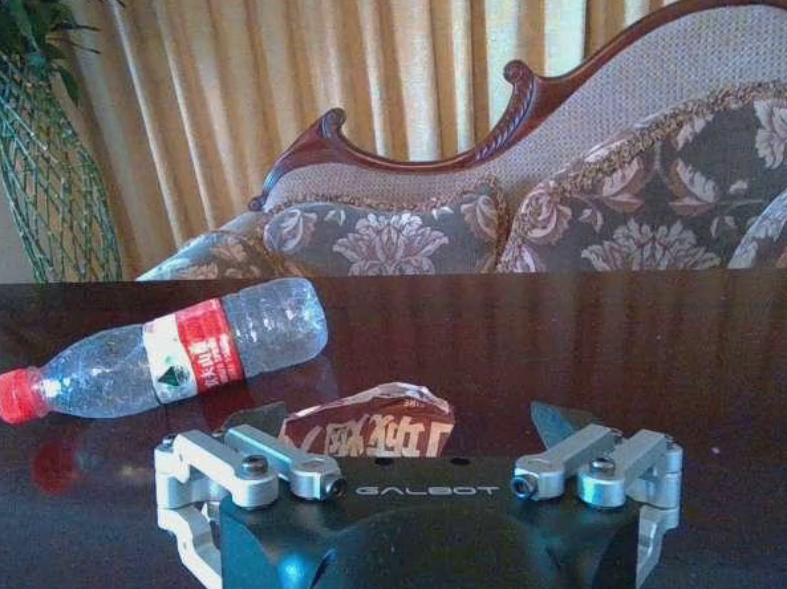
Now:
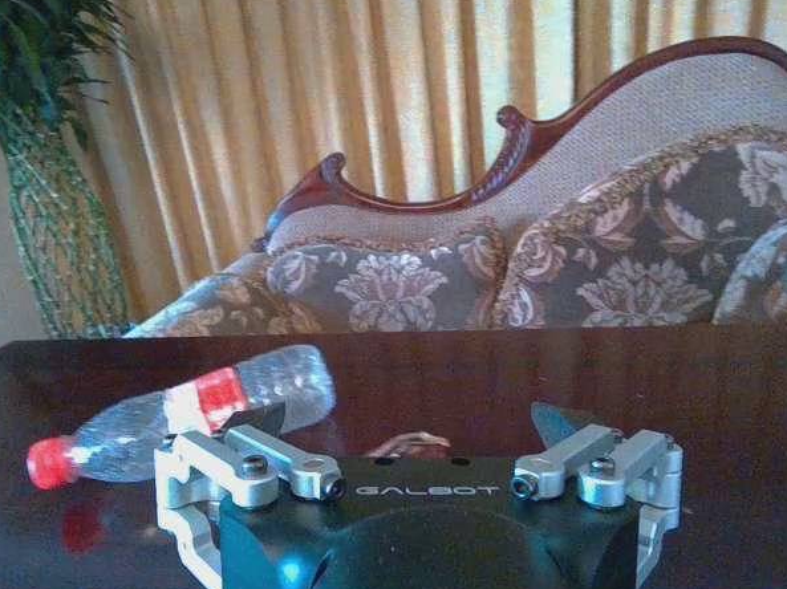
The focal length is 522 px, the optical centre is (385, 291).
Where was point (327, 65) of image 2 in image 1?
[327, 17]
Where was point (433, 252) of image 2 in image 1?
[434, 212]
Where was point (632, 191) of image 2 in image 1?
[642, 150]
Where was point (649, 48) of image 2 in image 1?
[666, 1]
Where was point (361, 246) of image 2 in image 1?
[361, 204]
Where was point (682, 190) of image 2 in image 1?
[695, 149]
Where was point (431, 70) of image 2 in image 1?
[437, 25]
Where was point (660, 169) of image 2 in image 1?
[672, 127]
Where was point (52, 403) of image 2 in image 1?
[30, 344]
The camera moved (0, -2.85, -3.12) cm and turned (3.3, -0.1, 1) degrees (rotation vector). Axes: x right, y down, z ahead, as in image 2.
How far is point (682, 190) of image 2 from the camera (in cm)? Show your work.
Match in image 1: (695, 149)
Lens distortion: small
With the camera's turn undone = (695, 149) rotated by (-3.3, 0.1, -1) degrees = (690, 175)
Disparity in y = 175 - 190 = -15 px
Pixels from centre = 175 - 291 = -116 px
Depth = (focal length * move down - pixels from centre * move ahead) / disparity = (522 * (-2.85) - (-116) * (-3.12)) / (-15) = (-1487.7 - 361.92) / (-15) = -1849.62 / (-15) = 123.3 cm
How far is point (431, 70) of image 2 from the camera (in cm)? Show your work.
Match in image 1: (437, 25)
Lens distortion: small
With the camera's turn undone = (437, 25) rotated by (-3.3, 0.1, -1) degrees = (432, 61)
Disparity in y = 61 - 70 = -9 px, too small to triangulate
Depth ~ 202.0 cm
